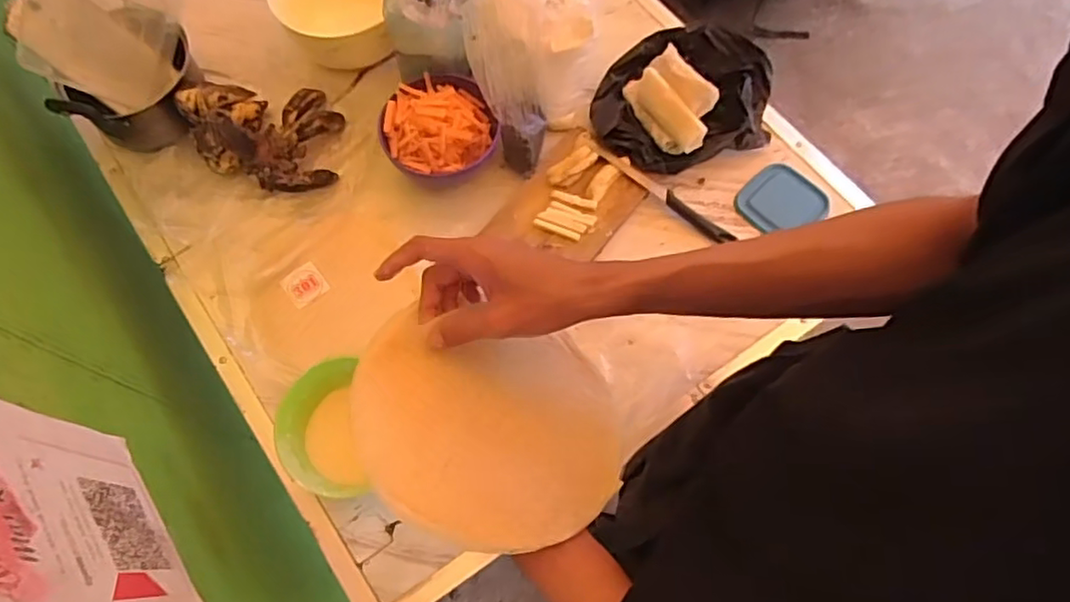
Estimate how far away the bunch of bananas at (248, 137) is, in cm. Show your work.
Opposite edges: (176, 109), (345, 121)
Physical size ≈ 22.3 cm
Apparent size = √((345 − 176)² + (121 − 109)²) = 169 px
Focal length ≈ 630 px
Distance = focal length × physical size / apparent size = 630 × 22.3 / 169 = 83.1 cm
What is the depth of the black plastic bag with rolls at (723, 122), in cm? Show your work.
Opposite edges: (590, 102), (768, 101)
Physical size ≈ 23.1 cm
Apparent size = √((768 − 590)² + (102 − 101)²) = 178 px
Distance = focal length × physical size / apparent size = 630 × 23.1 / 178 = 81.8 cm
